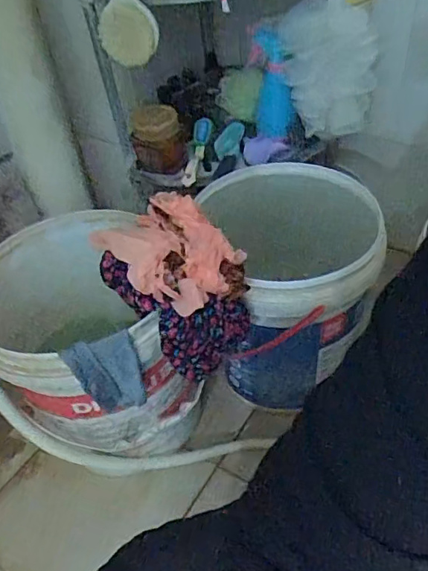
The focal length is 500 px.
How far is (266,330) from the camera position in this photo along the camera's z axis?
72.7cm

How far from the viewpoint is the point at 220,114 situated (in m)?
1.031

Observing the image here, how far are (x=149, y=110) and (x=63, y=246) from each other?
0.288 meters

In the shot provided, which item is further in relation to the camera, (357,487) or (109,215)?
(109,215)

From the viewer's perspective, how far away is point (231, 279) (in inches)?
23.43

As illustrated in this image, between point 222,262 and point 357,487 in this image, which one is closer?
point 357,487

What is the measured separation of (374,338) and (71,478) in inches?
29.64

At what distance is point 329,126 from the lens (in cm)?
88.8

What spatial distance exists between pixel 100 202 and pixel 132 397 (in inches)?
29.96

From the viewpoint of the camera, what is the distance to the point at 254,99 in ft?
3.373

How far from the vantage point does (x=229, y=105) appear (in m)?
1.024

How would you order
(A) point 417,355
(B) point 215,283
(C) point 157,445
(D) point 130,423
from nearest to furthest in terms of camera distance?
(A) point 417,355 → (B) point 215,283 → (D) point 130,423 → (C) point 157,445

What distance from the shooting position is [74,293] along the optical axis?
0.874 metres

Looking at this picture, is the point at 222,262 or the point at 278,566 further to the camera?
the point at 222,262

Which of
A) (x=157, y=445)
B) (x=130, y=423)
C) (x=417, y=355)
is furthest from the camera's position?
(x=157, y=445)

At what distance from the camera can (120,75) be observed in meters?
0.879

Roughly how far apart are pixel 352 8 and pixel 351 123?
0.173m

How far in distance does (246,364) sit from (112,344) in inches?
12.04

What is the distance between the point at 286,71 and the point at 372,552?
29.88 inches

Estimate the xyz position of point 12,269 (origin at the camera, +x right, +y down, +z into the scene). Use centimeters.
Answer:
(-32.3, -2.4, 83.2)

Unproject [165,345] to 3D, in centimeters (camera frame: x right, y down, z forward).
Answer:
(-6.1, 7.8, 64.3)

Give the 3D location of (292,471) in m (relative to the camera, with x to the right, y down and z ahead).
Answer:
(0.041, 0.097, 0.255)

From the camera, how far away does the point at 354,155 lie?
1.004m
